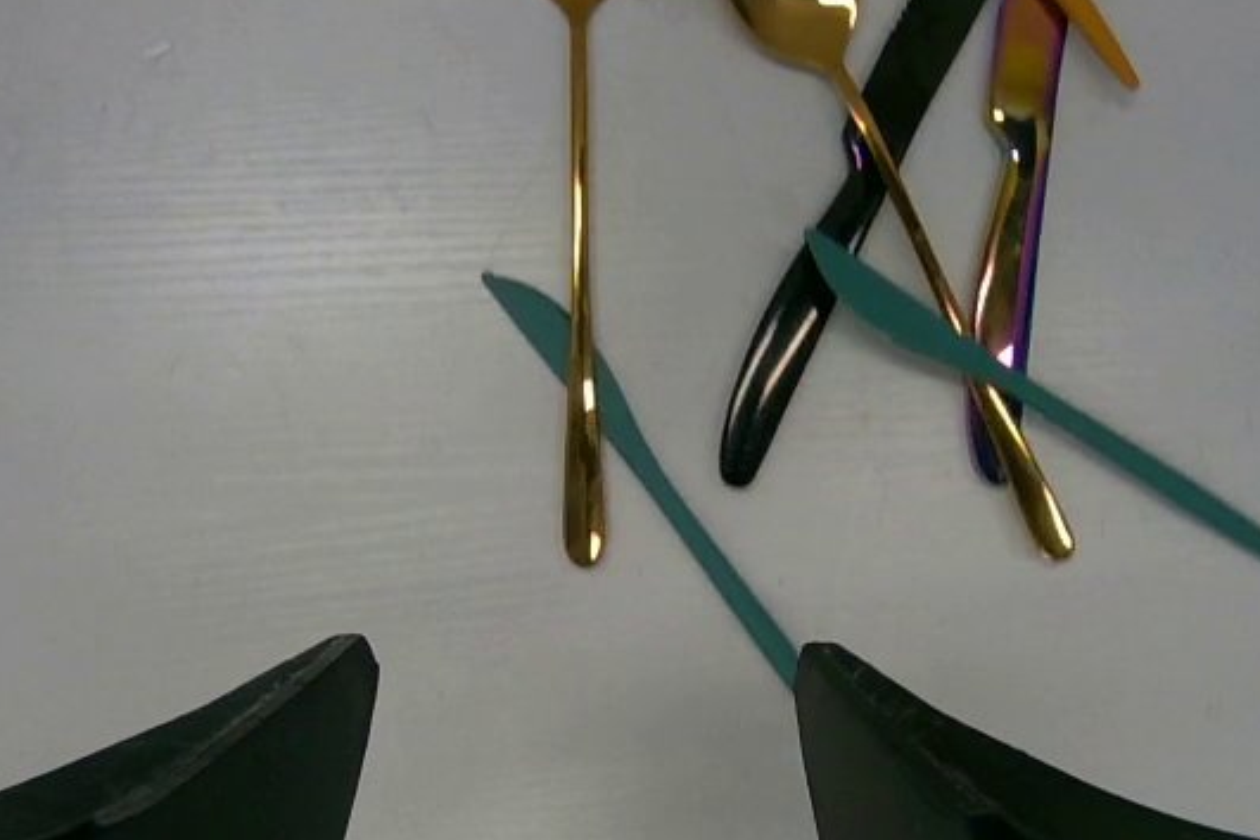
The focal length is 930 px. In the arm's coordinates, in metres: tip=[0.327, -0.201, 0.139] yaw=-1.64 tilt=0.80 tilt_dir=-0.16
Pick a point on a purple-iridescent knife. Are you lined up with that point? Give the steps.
Purple-iridescent knife: pixel (1031, 34)
Going straight down, the gripper lands at: (562, 576)
Gap right in the image ≈ 0.130 m
Gap up in the image ≈ 0.150 m
Image right, in the arm's axes = (cos(yaw), sin(yaw)) = (cos(-1.64), sin(-1.64)) = (-0.069, -0.998)
Image up, in the arm's axes = (-sin(yaw), cos(yaw)) = (0.998, -0.069)
Move = gap right × image right + gap up × image up = 0.130 × (-0.069, -0.998) + 0.150 × (0.998, -0.069) = (0.141, -0.140) m
Goal = tip + move = (0.327, -0.201) + (0.141, -0.140) = (0.468, -0.341) m
Length of the move = √(0.141² + (-0.140)²) = 0.199 m
Lined up (within 0.02 m)? 0.199 ≥ 0.02, so no
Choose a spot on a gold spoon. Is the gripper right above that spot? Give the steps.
Gold spoon: pixel (798, 10)
Going straight down, the gripper lands at: (562, 576)
Gap right in the image ≈ 0.062 m
Gap up in the image ≈ 0.151 m
Image right, in the arm's axes = (cos(yaw), sin(yaw)) = (cos(-1.64), sin(-1.64)) = (-0.069, -0.998)
Image up, in the arm's axes = (-sin(yaw), cos(yaw)) = (0.998, -0.069)
Move = gap right × image right + gap up × image up = 0.062 × (-0.069, -0.998) + 0.151 × (0.998, -0.069) = (0.146, -0.072) m
Goal = tip + move = (0.327, -0.201) + (0.146, -0.072) = (0.473, -0.273) m
Length of the move = √(0.146² + (-0.072)²) = 0.163 m
Lined up (within 0.02 m)? 0.163 ≥ 0.02, so no
